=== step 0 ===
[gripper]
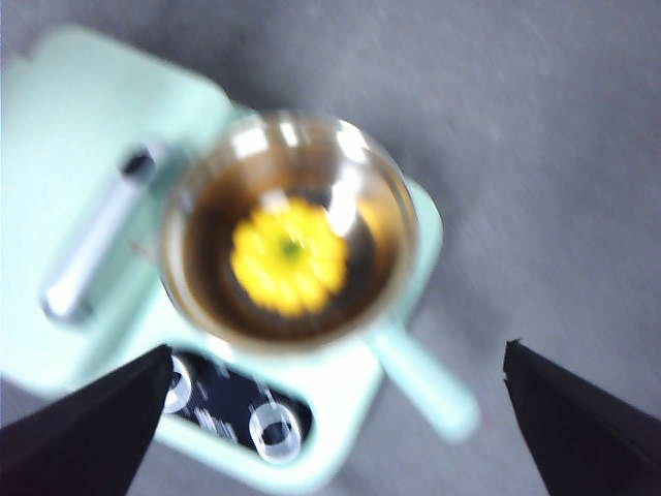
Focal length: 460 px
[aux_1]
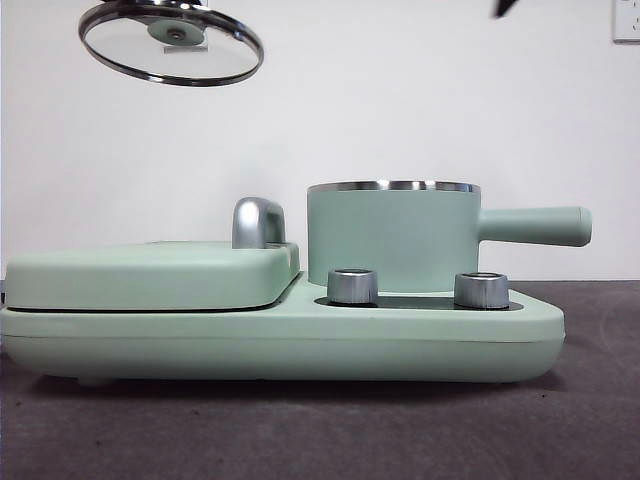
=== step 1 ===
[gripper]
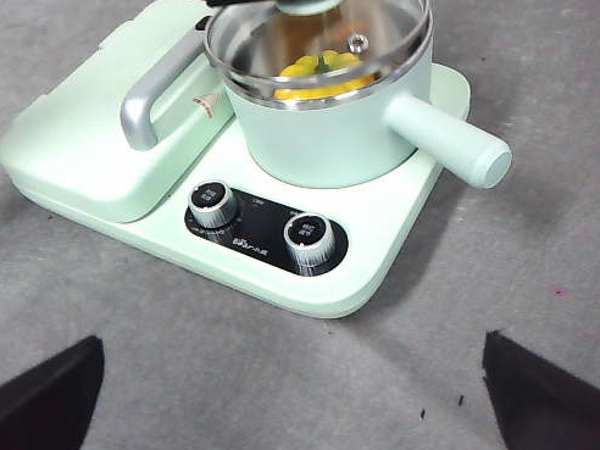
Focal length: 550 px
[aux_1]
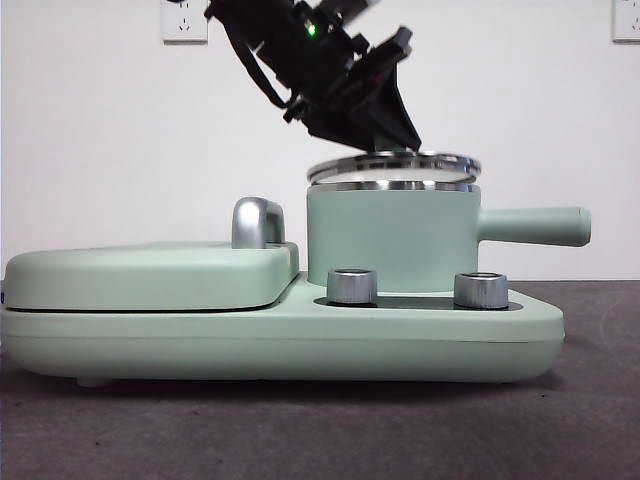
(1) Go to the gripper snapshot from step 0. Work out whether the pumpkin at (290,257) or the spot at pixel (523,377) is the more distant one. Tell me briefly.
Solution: That would be the pumpkin at (290,257).
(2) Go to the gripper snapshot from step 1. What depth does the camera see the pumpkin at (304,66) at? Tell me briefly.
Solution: It's 38.1 cm away.
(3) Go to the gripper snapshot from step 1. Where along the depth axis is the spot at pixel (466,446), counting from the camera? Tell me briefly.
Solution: Its depth is about 34.1 cm.
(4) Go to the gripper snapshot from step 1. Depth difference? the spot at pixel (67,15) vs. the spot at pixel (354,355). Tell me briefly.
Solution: The spot at pixel (67,15) is 38.3 cm farther back.
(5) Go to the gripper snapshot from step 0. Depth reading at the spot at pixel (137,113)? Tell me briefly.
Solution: The depth is 33.5 cm.
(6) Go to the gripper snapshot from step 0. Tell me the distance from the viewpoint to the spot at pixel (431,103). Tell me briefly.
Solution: 44.2 cm, roughly.
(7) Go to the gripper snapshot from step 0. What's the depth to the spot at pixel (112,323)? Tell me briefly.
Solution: Approximately 32.3 cm.
